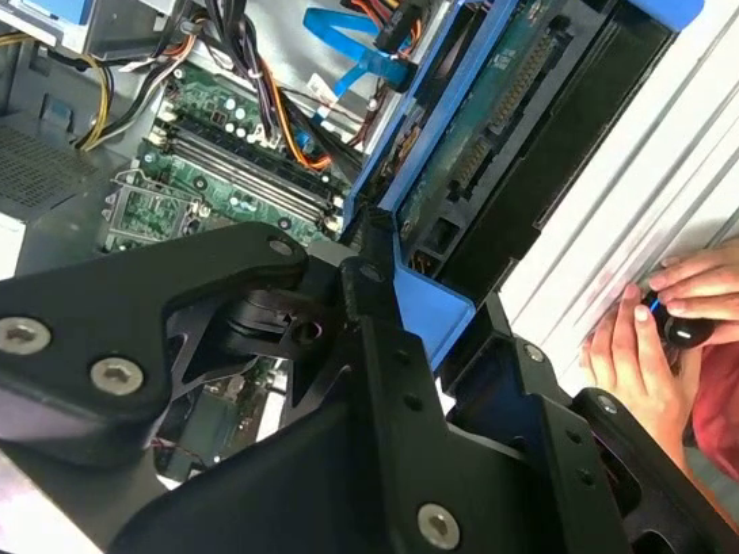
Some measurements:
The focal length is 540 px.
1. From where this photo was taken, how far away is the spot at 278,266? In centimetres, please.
10.3 centimetres
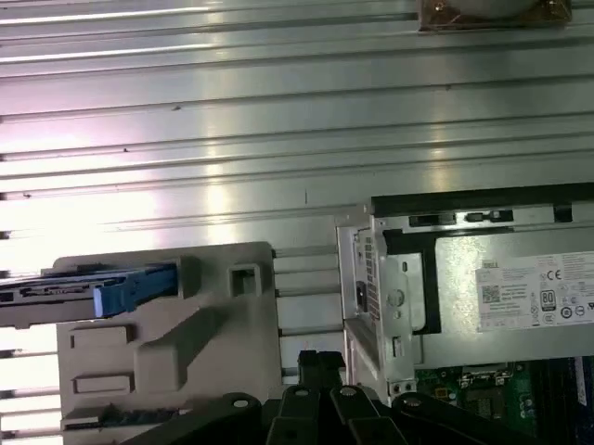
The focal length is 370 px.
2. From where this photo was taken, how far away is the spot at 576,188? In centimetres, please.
20.5 centimetres
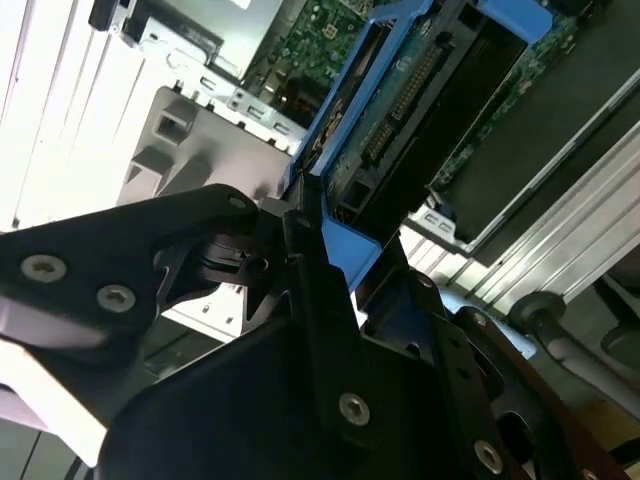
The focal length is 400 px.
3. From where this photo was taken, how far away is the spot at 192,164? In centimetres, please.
47.1 centimetres
